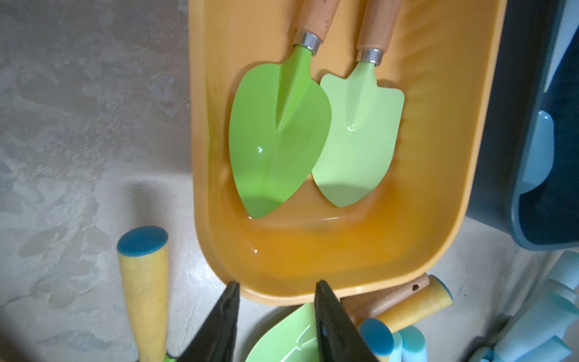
camera frame (x right, y down, z forward): where is the wooden handle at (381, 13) relative to the fingertip point, in m?

(0.065, -0.153, 0.040)

What move, in m along the camera axes (x right, y down, z forward), would bring the gripper's fingertips exactly to the ungripped wooden-handled green shovel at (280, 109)?

(-0.002, -0.092, 0.039)

